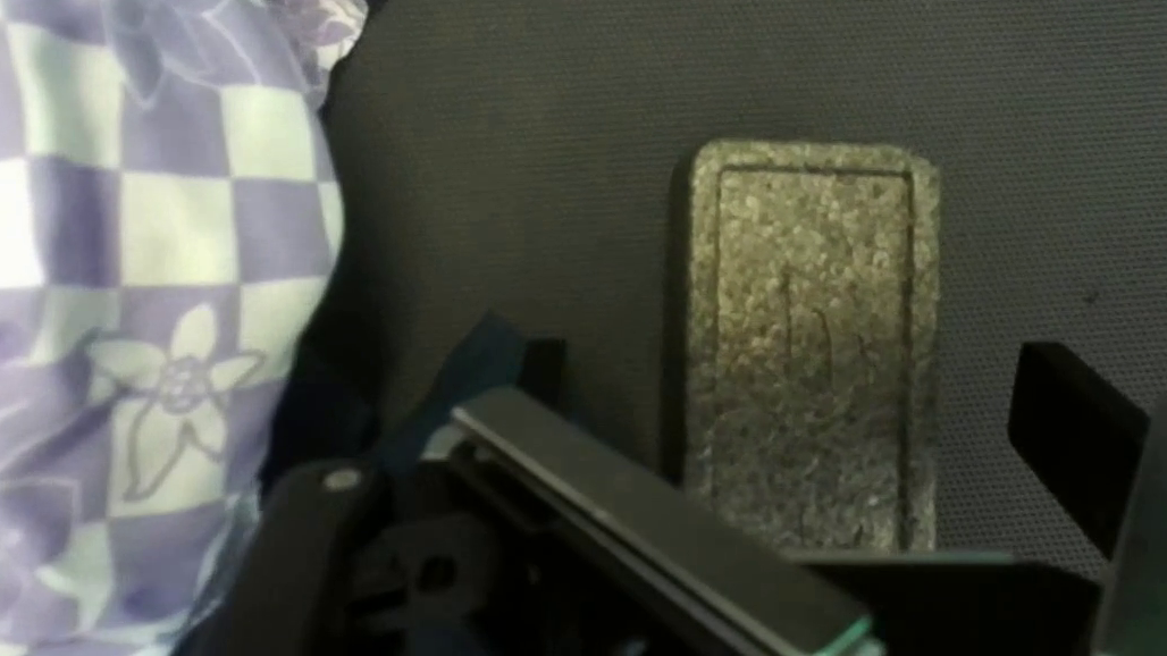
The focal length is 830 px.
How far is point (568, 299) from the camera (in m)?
0.190
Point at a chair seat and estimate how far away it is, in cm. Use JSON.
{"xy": [543, 66], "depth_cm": 19.1}
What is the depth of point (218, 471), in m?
0.120
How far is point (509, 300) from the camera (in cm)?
19.0
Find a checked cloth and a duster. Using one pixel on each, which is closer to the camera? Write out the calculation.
Checked cloth: pixel (181, 212), depth ≈ 11.7 cm
Duster: pixel (809, 328), depth ≈ 16.4 cm
Depths: 11.7 < 16.4
Closer to the camera: checked cloth
